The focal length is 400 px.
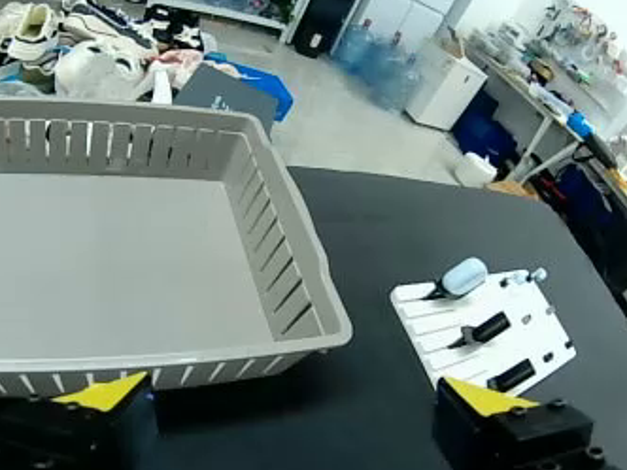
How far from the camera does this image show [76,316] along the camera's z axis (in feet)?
0.825

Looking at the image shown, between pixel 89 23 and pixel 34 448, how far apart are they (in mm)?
1034

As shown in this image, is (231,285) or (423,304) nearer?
(231,285)

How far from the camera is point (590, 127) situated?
2.398 meters

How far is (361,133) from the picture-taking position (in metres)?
2.460

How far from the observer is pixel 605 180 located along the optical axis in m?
2.235

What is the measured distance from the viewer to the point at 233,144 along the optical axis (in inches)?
15.14

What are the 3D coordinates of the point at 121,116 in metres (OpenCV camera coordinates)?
(-0.169, -0.106, 0.314)

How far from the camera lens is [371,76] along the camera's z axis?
2984 mm

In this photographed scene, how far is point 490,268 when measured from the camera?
1.732ft

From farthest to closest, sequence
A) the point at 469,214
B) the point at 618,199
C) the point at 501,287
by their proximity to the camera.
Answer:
the point at 618,199 → the point at 469,214 → the point at 501,287

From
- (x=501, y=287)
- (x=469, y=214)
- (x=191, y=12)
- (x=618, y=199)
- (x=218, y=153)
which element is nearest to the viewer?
(x=218, y=153)

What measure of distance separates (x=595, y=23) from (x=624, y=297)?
7.658 feet

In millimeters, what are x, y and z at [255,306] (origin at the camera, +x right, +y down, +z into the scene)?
(-48, 60, 328)

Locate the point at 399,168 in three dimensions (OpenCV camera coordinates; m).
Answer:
(0.518, -0.396, 2.340)

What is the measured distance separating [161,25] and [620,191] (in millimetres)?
2768

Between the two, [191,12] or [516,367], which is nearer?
[516,367]

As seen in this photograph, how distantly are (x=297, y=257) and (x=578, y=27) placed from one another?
12.553 feet

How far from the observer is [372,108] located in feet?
9.293

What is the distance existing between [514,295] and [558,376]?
0.431 feet

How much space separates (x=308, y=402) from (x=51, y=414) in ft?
0.792

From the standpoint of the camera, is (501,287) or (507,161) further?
(507,161)

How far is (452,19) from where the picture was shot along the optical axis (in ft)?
10.379
